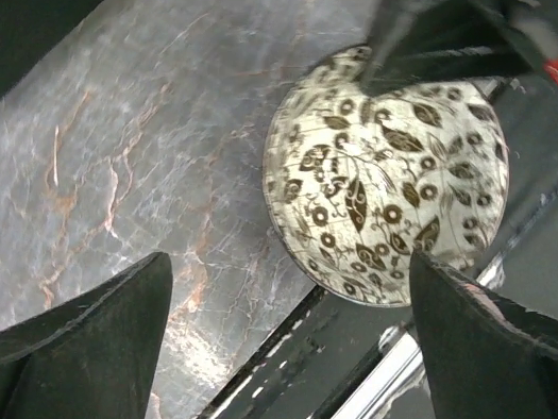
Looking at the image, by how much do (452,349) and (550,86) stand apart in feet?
0.749

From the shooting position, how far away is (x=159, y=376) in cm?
25.1

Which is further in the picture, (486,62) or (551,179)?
(551,179)

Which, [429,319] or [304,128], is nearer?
[429,319]

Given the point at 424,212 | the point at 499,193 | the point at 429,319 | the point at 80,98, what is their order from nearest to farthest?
the point at 429,319, the point at 499,193, the point at 424,212, the point at 80,98

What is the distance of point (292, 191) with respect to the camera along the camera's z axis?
0.756 feet

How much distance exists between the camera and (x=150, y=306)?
0.125m

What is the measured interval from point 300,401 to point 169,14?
235 millimetres

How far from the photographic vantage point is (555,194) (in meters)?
0.257

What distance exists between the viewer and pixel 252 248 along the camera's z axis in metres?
0.259

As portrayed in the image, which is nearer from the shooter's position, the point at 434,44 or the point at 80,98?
the point at 434,44

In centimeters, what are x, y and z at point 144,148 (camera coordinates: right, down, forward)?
(-7.7, -3.5, 26.6)

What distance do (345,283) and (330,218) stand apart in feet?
0.146

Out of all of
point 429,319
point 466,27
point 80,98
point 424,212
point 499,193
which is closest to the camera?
point 429,319

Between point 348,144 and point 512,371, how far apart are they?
178 mm

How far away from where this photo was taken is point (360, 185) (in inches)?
9.74

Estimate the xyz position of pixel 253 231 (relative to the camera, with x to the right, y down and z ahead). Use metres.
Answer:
(-0.014, 0.012, 0.260)

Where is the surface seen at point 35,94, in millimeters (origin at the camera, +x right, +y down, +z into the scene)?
(-142, -67, 271)

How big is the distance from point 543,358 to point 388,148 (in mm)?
188

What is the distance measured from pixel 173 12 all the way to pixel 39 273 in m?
0.170

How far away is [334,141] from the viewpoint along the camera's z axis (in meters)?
0.241

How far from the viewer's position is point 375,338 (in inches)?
9.88

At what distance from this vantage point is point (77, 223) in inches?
10.29
